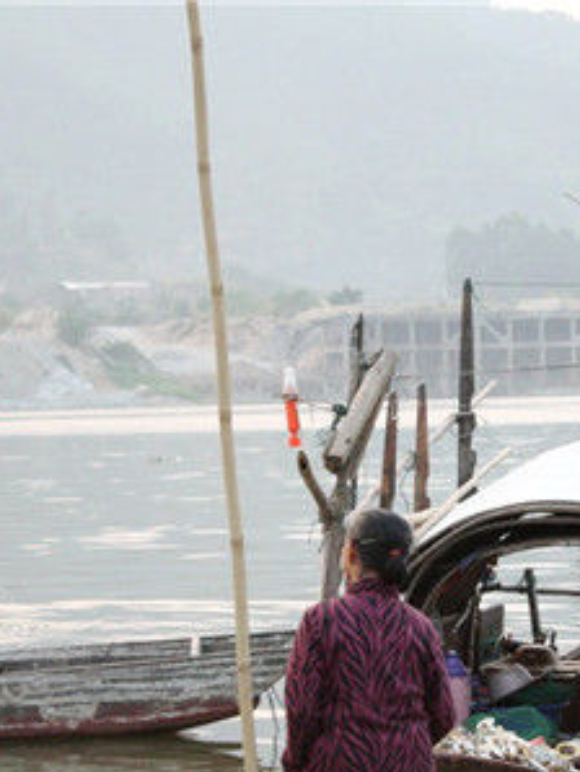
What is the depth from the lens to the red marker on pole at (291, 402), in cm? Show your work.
Opposite edges: (287, 366), (296, 449)
Real size across the view ≈ 31.1 cm
Size in pixels = √((296 − 287)² + (449 − 366)²) = 83 px
Focal length ≈ 2010 px
Depth = focal length × real size ÷ size in pixels = 2010 × 31.1 ÷ 83 = 753.1 cm
